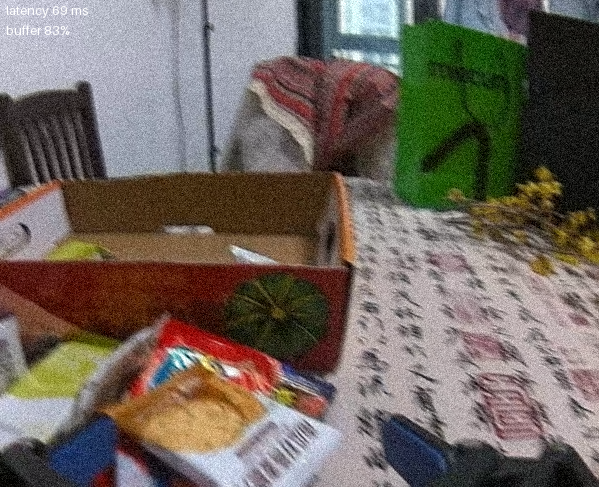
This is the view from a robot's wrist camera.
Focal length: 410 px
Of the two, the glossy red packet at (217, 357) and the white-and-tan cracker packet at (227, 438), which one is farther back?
The glossy red packet.
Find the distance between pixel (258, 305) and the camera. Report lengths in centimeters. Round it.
22 centimetres.
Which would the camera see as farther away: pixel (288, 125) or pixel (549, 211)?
Pixel (288, 125).
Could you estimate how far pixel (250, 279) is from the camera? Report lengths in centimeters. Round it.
22 centimetres.
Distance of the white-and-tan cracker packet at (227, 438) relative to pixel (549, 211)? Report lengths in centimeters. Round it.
47 centimetres.
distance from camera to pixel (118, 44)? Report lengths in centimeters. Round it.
135 centimetres.
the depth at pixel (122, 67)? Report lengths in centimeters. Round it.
141 centimetres.
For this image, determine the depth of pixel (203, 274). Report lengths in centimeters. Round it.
22 centimetres.
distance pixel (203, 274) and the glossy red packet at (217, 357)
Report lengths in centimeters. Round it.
5 centimetres.
